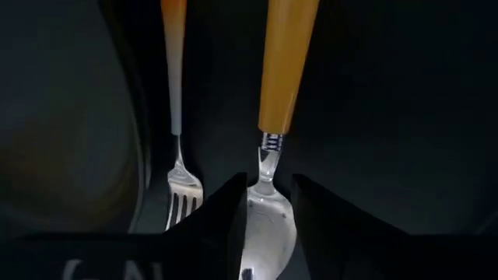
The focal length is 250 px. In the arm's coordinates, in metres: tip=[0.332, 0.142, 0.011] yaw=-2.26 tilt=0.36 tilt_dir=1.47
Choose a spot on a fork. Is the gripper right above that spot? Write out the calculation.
Fork: at (183, 197)
Going straight down, the gripper lands at: (281, 167)
Gap right in the image ≈ -0.050 m
Gap up in the image ≈ -0.026 m
Image right, in the arm's axes = (cos(yaw), sin(yaw)) = (cos(-2.26), sin(-2.26)) = (-0.636, -0.772)
Image up, in the arm's axes = (-sin(yaw), cos(yaw)) = (0.772, -0.636)
Move = gap right * image right + gap up * image up = -0.050 * (-0.636, -0.772) + (-0.026) * (0.772, -0.636) = (0.012, 0.055) m
Goal = tip + move = (0.332, 0.142) + (0.012, 0.055) = (0.344, 0.197) m
Length of the move = sqrt(0.012^2 + 0.055^2) = 0.056 m
Lined up (within 0.02 m)? 0.056 >= 0.02, so no
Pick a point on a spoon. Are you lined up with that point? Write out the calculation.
Spoon: at (268, 226)
Going straight down, the gripper lands at: (281, 167)
Gap right in the image ≈ -0.002 m
Gap up in the image ≈ -0.033 m
Image right, in the arm's axes = (cos(yaw), sin(yaw)) = (cos(-2.26), sin(-2.26)) = (-0.636, -0.772)
Image up, in the arm's axes = (-sin(yaw), cos(yaw)) = (0.772, -0.636)
Move = gap right * image right + gap up * image up = -0.002 * (-0.636, -0.772) + (-0.033) * (0.772, -0.636) = (-0.024, 0.023) m
Goal = tip + move = (0.332, 0.142) + (-0.024, 0.023) = (0.308, 0.165) m
Length of the move = sqrt((-0.024)^2 + 0.023^2) = 0.033 m
Lined up (within 0.02 m)? 0.033 >= 0.02, so no
